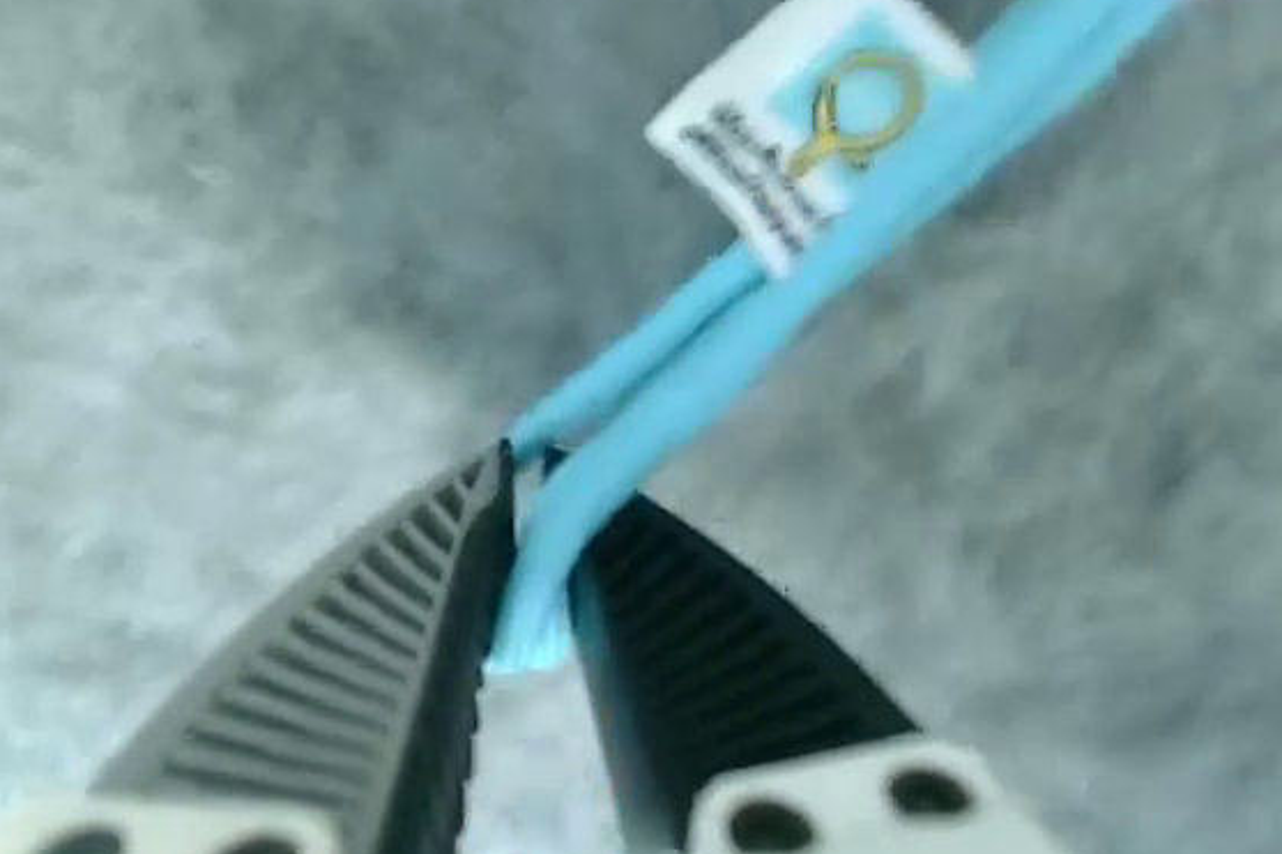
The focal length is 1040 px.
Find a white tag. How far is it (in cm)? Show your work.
Location: (838, 70)
Endpoints: (715, 200), (914, 1)
Size in the image = √((914 − 715)² + (200 − 1)²) = 281 px
Actual size ≈ 2.9 cm
Depth = focal length × actual size / size in the image = 1040 × 2.9 / 281 = 10.7 cm
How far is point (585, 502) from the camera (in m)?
0.113
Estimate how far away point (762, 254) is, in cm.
11.6
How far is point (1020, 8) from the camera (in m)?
0.111
